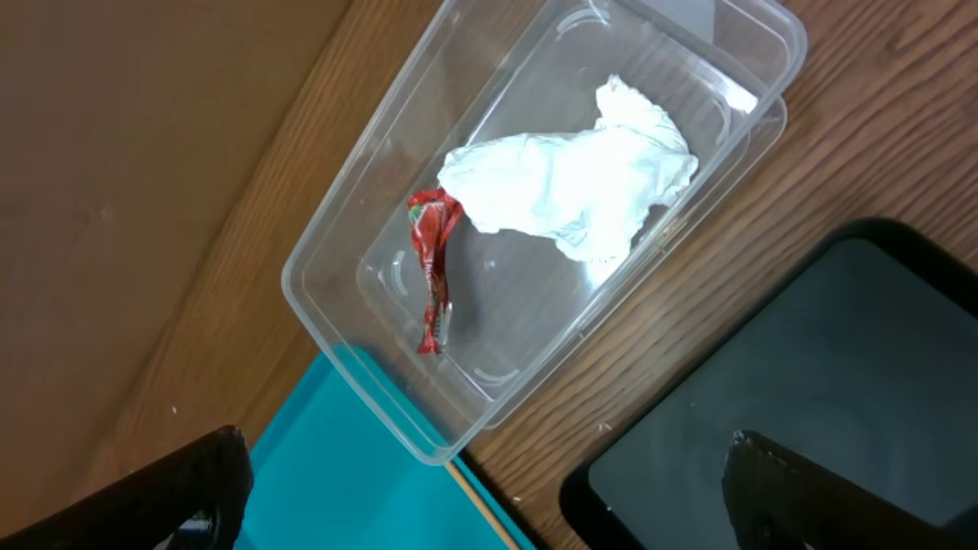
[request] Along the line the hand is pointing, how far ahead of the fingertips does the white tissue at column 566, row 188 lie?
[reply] Around 261 millimetres
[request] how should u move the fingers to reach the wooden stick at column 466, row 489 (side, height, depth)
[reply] Left 17 millimetres; down 270 millimetres; forward 233 millimetres
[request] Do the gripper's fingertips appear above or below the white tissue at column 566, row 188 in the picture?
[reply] Below
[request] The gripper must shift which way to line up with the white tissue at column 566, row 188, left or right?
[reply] Right
